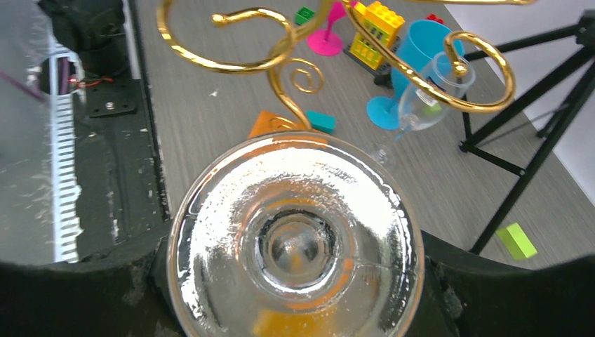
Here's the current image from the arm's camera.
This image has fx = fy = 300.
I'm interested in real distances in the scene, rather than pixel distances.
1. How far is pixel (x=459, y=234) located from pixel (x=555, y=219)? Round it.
20 cm
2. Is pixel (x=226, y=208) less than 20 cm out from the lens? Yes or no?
Yes
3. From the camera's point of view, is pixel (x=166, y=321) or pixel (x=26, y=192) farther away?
Pixel (x=26, y=192)
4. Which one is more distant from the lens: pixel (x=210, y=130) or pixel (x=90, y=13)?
Pixel (x=210, y=130)
